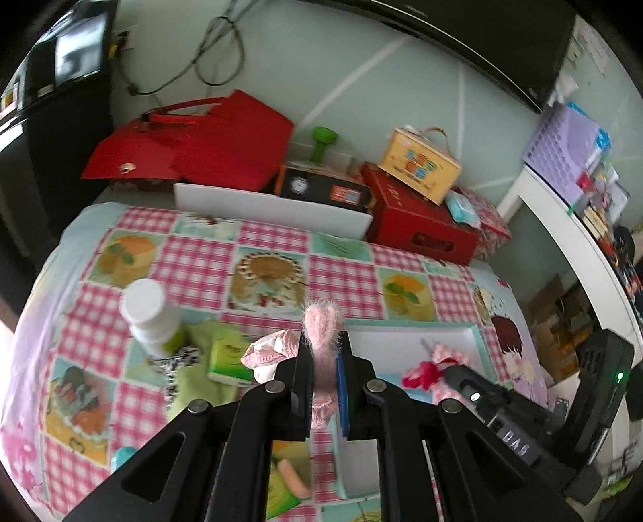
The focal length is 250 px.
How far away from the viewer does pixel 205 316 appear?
30.2 cm

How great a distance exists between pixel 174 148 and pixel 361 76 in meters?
0.500

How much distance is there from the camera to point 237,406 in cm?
7.4

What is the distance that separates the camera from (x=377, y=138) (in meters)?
0.632

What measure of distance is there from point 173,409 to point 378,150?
771mm

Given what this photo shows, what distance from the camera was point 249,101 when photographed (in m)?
0.489

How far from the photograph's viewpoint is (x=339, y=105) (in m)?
0.560

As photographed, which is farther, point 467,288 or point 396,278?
point 467,288

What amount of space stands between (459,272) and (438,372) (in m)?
0.415

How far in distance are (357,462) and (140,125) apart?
0.849 meters

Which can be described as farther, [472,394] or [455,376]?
[455,376]

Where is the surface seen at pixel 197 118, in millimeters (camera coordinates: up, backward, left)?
(309, -366, 241)

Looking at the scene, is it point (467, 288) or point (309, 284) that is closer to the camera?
point (309, 284)

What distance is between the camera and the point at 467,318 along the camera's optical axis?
17.06 inches

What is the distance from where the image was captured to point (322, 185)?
0.447 metres

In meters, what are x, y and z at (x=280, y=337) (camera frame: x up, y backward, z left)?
(-0.035, -0.138, 0.023)

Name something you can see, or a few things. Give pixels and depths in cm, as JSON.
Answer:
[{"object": "fluffy pink sock", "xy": [322, 327], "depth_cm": 10.4}, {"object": "white board", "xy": [273, 209], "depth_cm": 45.6}, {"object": "white bottle", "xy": [149, 317], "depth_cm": 18.2}, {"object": "green tissue pack", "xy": [229, 357], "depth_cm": 24.6}, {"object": "green cloth", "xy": [197, 386], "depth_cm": 21.8}, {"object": "white tray", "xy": [406, 341], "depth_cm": 35.8}]

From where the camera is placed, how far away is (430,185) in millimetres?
578
